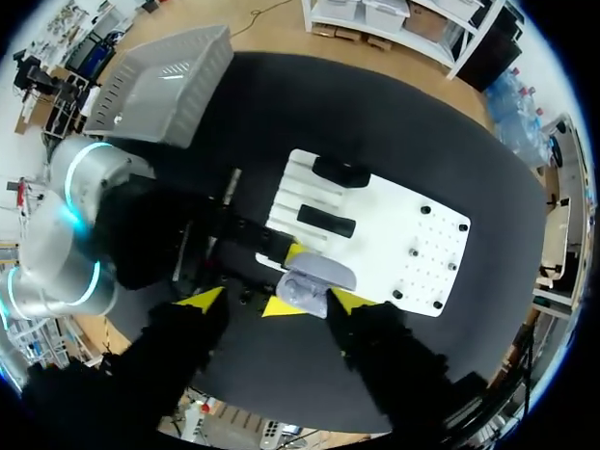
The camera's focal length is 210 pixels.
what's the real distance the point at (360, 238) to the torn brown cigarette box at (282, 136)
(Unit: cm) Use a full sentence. I don't see the torn brown cigarette box anywhere in the frame.
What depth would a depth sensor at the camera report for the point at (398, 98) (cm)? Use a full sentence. In camera coordinates, the point at (398, 98) has a depth of 25.2 cm.
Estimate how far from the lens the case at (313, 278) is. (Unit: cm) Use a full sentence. The photo places the case at (313, 278) at a depth of 12.7 cm.
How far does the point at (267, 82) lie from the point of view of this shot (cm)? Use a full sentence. The point at (267, 82) lies at roughly 26.7 cm from the camera.
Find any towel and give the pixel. I can't tell, because I don't see any towel.
